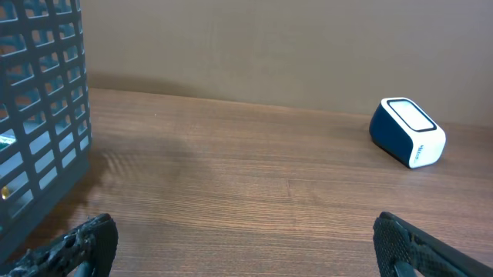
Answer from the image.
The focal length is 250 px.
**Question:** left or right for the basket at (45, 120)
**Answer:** left

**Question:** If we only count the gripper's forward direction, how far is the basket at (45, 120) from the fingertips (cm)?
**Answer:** 15.6 centimeters

